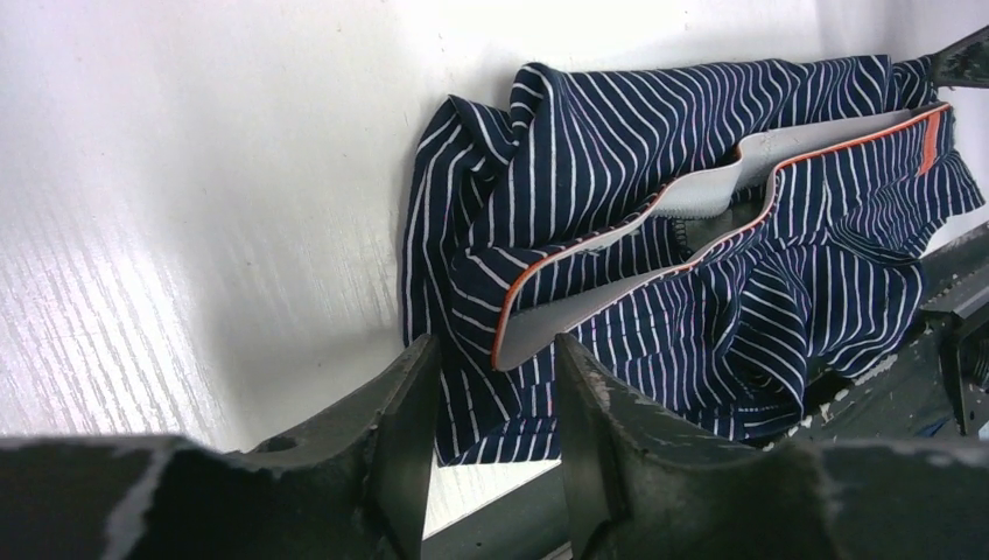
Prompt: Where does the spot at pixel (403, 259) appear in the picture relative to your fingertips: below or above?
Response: Above.

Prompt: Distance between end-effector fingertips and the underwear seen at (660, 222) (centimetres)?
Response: Roughly 8.4 centimetres.

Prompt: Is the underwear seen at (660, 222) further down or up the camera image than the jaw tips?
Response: Up.

